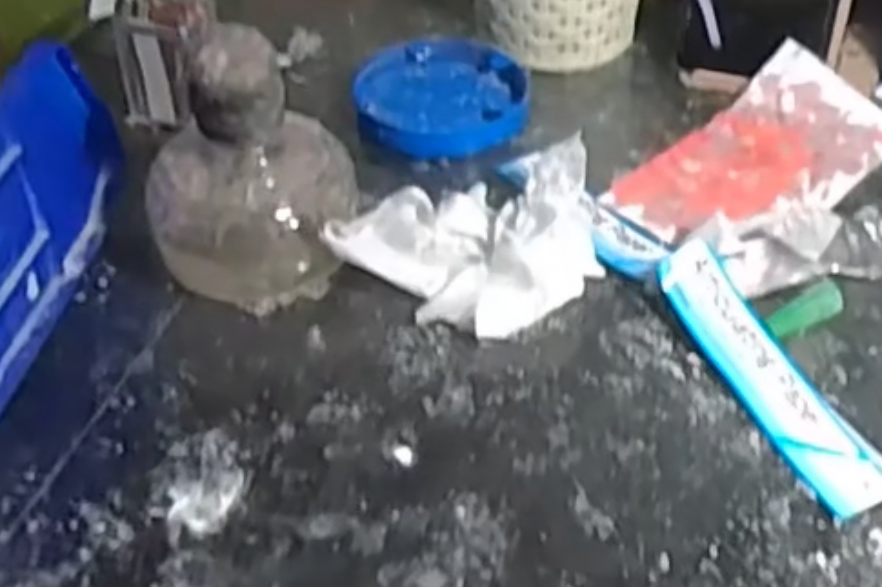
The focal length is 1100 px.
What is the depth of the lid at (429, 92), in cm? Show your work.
Edges: (350, 96), (529, 96)
Real span ≈ 8.5 cm
Span in the image = 529 - 350 = 179 px
Depth = focal length * real span / span in the image = 1100 * 8.5 / 179 = 52.2 cm
